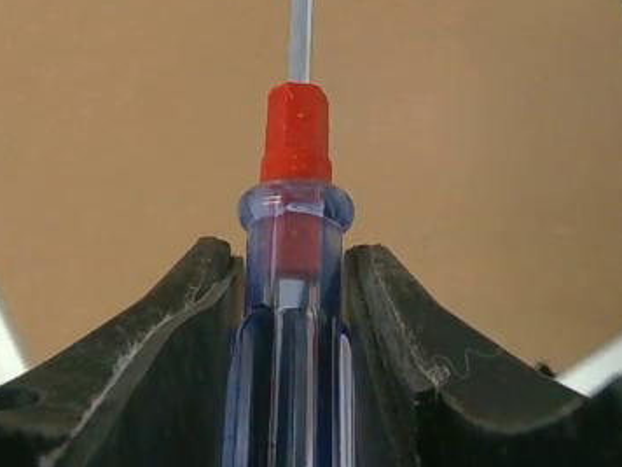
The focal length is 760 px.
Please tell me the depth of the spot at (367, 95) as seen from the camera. Around 29.5 centimetres.
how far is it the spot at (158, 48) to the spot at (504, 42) Best guess: 15.8 centimetres.
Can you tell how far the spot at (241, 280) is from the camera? Maybe 13.6 centimetres.
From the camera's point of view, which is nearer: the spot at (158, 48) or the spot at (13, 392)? That would be the spot at (13, 392).
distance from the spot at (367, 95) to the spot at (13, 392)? Around 23.6 centimetres.
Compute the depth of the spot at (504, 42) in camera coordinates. It's roughly 27.1 centimetres from the lens.
